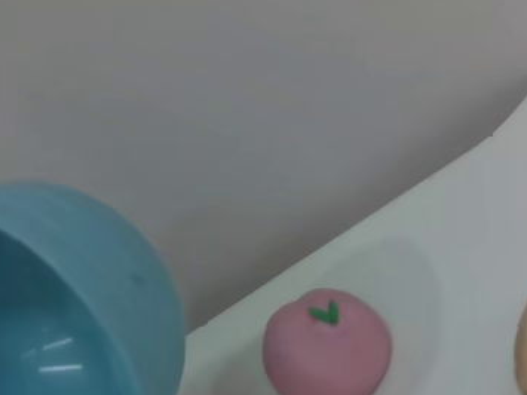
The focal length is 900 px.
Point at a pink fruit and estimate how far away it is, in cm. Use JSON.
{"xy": [328, 343], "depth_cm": 45.7}
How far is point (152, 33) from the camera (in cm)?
49.2
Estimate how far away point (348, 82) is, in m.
0.506
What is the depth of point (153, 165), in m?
0.570
